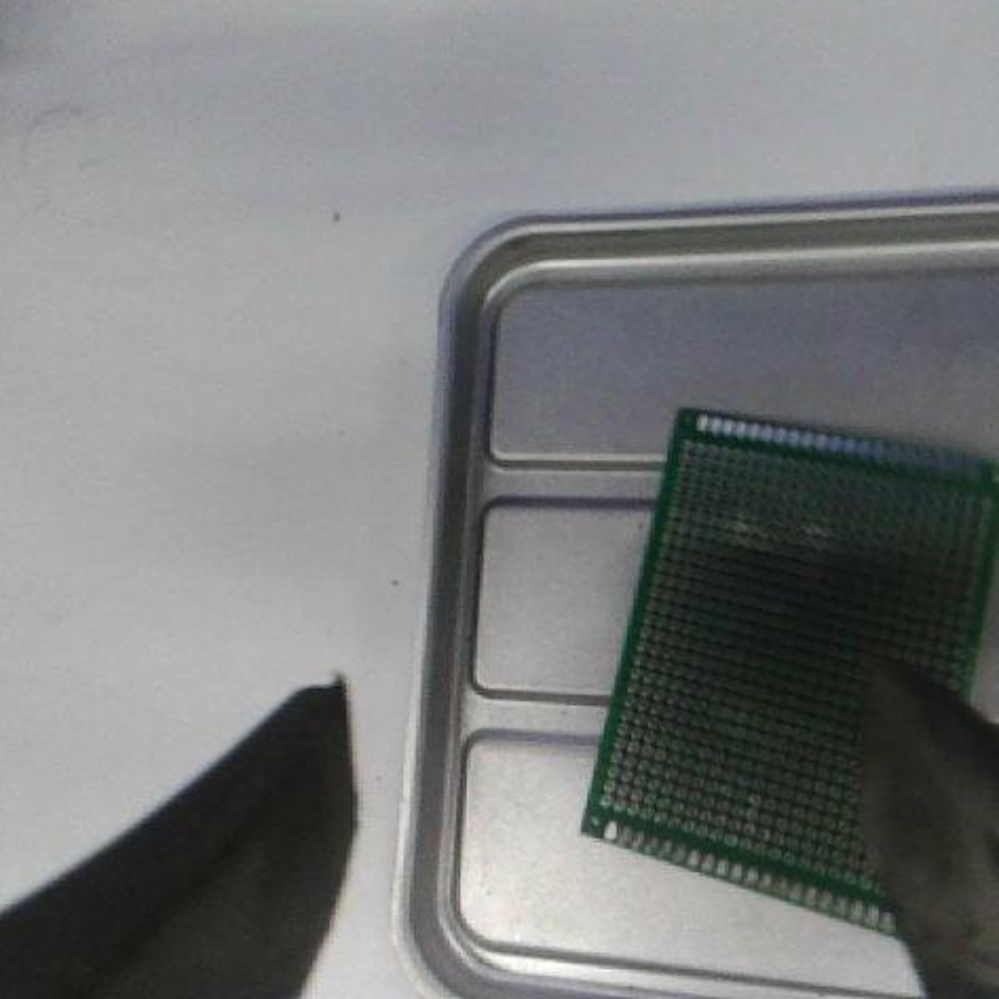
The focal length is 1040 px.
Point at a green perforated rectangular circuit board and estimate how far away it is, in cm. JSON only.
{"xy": [805, 651], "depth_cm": 18.9}
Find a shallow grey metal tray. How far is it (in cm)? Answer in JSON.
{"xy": [472, 619], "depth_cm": 20.5}
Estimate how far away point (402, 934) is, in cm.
19.8
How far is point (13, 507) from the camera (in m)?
0.236
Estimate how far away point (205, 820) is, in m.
0.085
